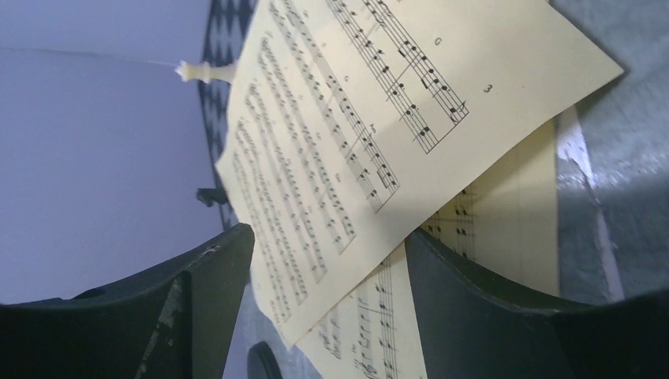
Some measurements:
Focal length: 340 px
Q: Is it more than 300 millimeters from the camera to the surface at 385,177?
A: no
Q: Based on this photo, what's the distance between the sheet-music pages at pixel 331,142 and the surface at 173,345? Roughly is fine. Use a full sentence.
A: Between the sheet-music pages at pixel 331,142 and the surface at 173,345, the distance is 129 millimeters.
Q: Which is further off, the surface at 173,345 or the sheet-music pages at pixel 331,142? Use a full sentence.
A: Between the sheet-music pages at pixel 331,142 and the surface at 173,345, the one that lies farther from the camera is the sheet-music pages at pixel 331,142.
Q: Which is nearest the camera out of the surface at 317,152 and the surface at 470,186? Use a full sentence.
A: Comparing how far the surface at 317,152 and the surface at 470,186 are from the camera, the nearer is the surface at 470,186.
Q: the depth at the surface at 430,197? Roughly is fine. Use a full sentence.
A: The z-distance from the camera to the surface at 430,197 is 134 millimeters.
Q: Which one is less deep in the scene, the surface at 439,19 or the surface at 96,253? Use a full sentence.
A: Of the surface at 439,19 and the surface at 96,253, the camera is closer to the surface at 439,19.
